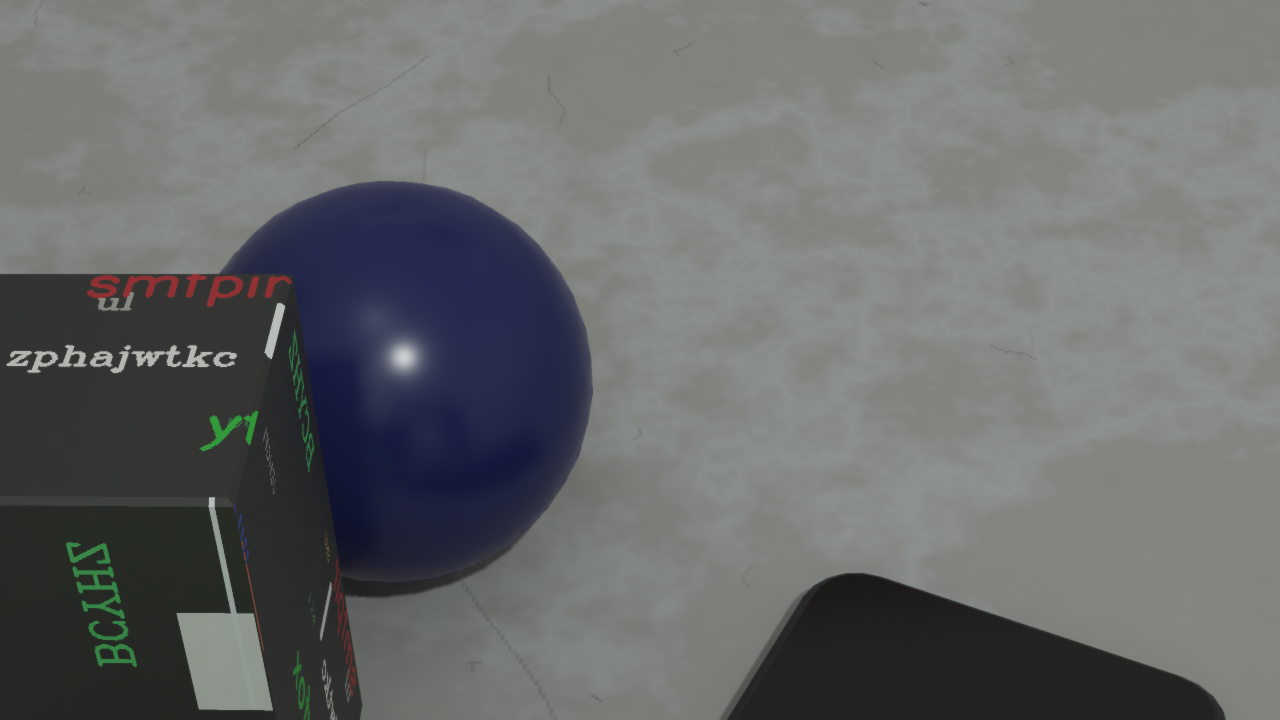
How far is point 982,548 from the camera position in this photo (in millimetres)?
385

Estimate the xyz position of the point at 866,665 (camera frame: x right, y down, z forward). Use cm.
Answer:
(3.6, 4.8, 35.5)

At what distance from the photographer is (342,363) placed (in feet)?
1.11

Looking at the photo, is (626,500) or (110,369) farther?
(626,500)

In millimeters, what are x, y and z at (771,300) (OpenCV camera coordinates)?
(26, -12, 439)

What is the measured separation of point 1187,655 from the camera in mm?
365

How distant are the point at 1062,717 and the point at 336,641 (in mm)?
112

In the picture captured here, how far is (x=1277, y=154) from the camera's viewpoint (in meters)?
0.47

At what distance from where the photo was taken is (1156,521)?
38.9 centimetres

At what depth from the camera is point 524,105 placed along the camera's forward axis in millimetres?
495

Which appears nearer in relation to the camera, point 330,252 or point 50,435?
point 50,435

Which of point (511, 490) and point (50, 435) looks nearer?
point (50, 435)

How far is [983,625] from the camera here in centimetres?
36.1

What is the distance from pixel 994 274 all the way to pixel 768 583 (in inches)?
3.81

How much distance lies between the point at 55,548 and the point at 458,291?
0.292 ft

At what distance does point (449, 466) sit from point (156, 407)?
0.07 metres

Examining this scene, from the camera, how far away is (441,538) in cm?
35.2
